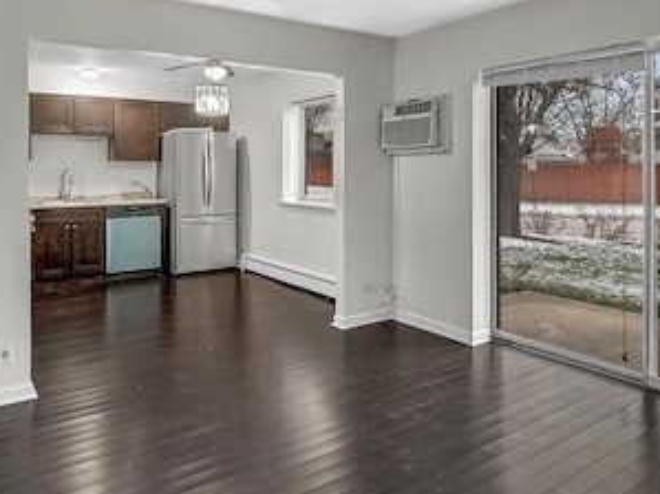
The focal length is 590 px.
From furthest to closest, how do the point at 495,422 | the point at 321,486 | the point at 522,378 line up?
1. the point at 522,378
2. the point at 495,422
3. the point at 321,486

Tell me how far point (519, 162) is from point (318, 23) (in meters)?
1.91

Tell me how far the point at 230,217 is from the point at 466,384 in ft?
14.8

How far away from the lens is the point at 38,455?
3.04 m

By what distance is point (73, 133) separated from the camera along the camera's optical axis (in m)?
6.94

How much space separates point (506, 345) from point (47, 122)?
551 cm

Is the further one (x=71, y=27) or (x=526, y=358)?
(x=526, y=358)

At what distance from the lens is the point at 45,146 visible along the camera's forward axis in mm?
7101

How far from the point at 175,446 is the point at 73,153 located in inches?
207

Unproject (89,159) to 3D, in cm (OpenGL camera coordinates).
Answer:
(-293, 112, -737)

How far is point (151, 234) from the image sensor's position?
23.7ft

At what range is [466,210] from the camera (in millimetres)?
4465

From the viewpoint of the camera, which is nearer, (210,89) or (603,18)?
(603,18)

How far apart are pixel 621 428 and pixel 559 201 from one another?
1.59m

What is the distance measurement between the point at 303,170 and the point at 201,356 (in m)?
3.01

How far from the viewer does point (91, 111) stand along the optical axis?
7.01 meters

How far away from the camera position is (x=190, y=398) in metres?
3.65

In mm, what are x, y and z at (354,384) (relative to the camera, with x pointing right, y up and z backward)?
(168, -827, -3782)

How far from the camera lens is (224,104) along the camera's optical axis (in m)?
5.08

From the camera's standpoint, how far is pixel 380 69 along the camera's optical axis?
4962 mm

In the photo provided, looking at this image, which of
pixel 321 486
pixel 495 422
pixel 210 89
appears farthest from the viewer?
pixel 210 89

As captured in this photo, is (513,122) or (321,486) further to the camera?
(513,122)

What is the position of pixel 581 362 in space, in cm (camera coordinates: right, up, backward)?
(171, -76, -396)
